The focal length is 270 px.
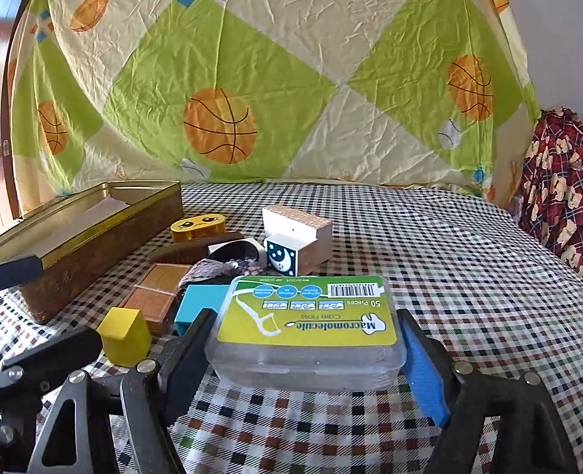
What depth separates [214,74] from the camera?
1.415 feet

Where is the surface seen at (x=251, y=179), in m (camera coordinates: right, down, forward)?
(-0.084, -0.121, 0.547)

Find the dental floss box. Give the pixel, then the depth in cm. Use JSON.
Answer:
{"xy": [307, 328], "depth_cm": 9.6}

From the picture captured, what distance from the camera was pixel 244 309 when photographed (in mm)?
108

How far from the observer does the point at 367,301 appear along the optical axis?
10.6 centimetres

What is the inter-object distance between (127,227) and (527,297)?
0.477m

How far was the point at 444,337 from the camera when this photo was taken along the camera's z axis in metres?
0.185

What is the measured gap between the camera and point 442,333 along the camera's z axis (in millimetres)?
189

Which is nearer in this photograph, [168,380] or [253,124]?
[168,380]

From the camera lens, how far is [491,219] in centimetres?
41.7

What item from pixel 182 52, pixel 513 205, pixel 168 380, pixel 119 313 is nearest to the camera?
pixel 168 380

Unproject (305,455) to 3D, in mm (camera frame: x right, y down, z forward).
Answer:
(6, 121, 110)

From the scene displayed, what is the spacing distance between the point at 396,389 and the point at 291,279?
11.1 centimetres

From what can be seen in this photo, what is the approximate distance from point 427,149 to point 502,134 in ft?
0.762

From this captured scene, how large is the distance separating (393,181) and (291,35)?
1.210 ft

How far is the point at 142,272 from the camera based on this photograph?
25.9 centimetres

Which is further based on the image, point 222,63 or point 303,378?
point 222,63

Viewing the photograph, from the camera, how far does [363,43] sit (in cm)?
39.9
